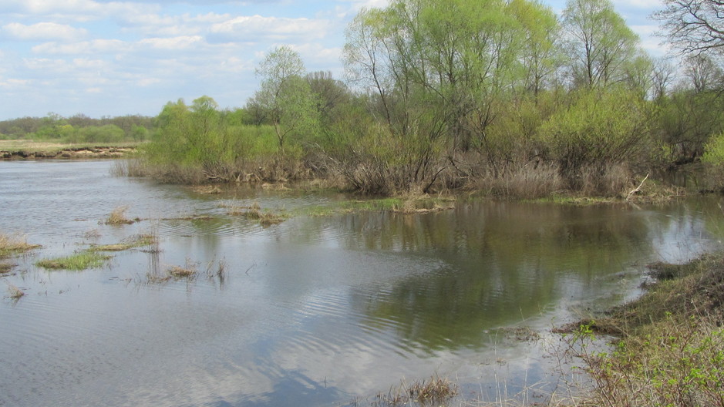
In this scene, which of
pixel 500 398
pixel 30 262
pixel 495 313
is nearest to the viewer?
pixel 500 398

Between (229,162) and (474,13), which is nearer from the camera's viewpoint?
(474,13)

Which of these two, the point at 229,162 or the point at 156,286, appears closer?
the point at 156,286

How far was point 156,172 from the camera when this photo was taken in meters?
40.9

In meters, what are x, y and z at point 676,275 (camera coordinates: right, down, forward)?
(5.45, 1.25, 11.17)

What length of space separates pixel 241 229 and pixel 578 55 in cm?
2662

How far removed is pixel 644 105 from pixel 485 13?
832 cm

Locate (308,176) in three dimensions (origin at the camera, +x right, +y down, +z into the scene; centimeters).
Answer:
(-274, -143, 3462)

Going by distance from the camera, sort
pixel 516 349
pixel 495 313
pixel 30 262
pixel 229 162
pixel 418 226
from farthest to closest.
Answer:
pixel 229 162 → pixel 418 226 → pixel 30 262 → pixel 495 313 → pixel 516 349

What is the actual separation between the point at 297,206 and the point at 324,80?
92.3 ft

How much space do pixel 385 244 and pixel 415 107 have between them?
1329 centimetres

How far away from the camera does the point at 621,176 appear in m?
24.7

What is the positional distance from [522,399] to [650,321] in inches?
116

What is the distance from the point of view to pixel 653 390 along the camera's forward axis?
4712mm

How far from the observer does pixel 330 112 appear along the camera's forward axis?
37087 mm

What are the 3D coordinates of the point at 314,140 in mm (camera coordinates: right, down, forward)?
(-2436, -3338, 35285)

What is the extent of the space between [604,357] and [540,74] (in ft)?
97.6

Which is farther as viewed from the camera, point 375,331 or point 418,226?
point 418,226

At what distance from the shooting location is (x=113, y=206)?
2662 centimetres

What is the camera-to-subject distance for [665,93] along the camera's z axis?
36277 mm

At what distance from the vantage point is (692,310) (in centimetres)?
843

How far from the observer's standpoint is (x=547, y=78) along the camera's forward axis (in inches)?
1365

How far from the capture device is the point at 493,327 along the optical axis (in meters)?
9.47
